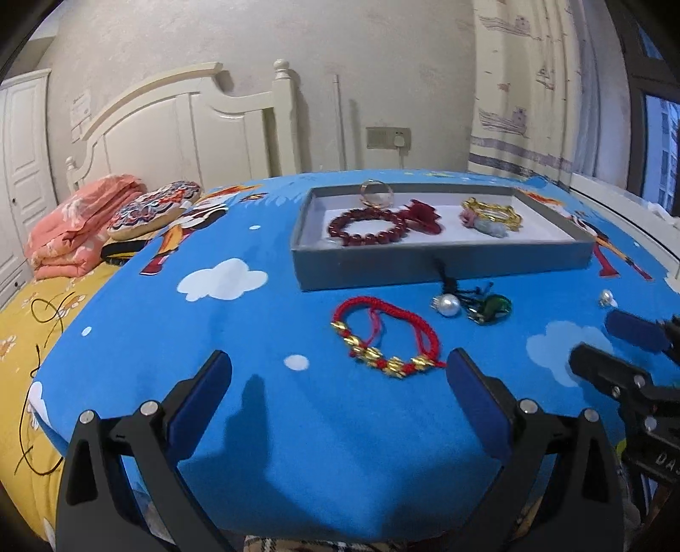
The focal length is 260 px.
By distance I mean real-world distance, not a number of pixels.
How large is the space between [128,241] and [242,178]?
0.536 m

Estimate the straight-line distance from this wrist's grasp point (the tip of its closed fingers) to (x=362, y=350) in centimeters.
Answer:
1.3

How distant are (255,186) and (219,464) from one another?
0.480 m

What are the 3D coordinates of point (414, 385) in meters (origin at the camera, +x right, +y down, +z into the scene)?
(0.036, 0.051, 0.115)

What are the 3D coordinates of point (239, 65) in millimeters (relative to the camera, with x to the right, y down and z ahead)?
(-399, -864, 732)

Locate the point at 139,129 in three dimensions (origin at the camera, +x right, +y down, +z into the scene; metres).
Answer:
(-0.937, -0.705, 0.807)

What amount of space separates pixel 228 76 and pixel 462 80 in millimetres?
945

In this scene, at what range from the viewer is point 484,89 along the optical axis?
564mm

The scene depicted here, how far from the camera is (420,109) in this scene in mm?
827

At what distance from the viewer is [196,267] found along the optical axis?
0.229 metres

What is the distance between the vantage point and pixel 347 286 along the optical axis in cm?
18.3

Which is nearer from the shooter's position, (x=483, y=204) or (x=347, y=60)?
(x=483, y=204)

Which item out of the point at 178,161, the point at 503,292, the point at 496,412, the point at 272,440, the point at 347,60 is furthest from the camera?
the point at 178,161

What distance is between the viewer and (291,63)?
0.740m

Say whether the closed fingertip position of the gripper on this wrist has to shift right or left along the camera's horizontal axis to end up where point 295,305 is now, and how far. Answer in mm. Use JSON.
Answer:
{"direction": "left", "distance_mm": 29}

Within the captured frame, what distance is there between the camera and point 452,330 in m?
0.142

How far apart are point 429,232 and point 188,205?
27.72 inches

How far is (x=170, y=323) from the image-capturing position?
16.3 cm

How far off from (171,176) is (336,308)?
47.37 inches

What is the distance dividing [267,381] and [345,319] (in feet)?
0.200

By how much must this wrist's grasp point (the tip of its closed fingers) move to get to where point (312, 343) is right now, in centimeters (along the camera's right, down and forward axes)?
(-1.5, 0.1, 1.3)

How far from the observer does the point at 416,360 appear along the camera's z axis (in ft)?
0.399

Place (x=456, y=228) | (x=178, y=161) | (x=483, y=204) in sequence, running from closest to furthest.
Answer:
1. (x=456, y=228)
2. (x=483, y=204)
3. (x=178, y=161)

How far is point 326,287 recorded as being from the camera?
18.3 cm

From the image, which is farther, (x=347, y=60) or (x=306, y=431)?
(x=347, y=60)

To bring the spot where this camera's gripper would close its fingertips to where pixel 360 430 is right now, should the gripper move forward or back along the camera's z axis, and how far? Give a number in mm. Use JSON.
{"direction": "back", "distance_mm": 32}

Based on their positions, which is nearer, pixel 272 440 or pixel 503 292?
pixel 272 440
